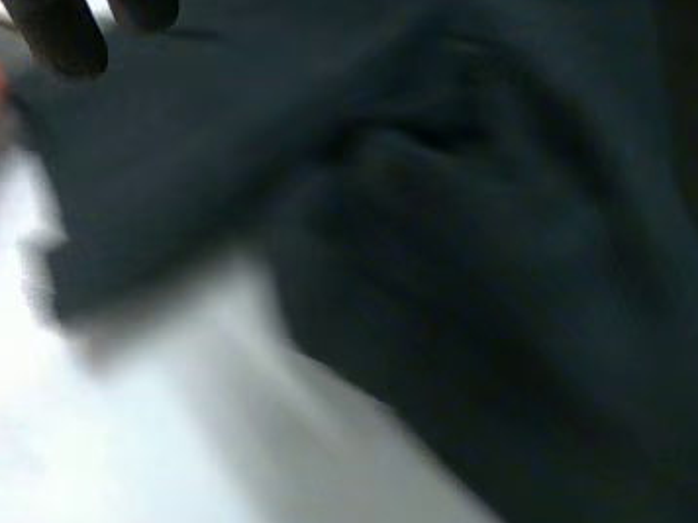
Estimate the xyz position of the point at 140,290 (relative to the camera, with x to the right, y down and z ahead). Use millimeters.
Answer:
(-85, 12, 315)

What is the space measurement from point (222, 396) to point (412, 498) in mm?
79

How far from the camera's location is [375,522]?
0.749 feet

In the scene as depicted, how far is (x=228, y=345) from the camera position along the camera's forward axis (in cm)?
28.3

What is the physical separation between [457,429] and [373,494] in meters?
0.03

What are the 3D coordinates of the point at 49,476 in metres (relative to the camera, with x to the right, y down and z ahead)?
(-0.108, 0.077, 0.284)

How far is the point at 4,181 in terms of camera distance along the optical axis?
42.3 centimetres

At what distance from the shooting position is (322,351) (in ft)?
0.87

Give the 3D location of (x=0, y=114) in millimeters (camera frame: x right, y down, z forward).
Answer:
(-200, -85, 434)

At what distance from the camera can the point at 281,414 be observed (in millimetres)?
259

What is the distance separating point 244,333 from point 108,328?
7.0 centimetres

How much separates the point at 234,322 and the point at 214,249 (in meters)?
0.04

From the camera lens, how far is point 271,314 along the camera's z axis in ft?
0.93

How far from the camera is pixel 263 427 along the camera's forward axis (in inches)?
10.17

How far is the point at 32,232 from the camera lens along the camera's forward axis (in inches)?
15.48

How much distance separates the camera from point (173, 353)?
293 millimetres

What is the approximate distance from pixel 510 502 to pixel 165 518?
0.11 metres
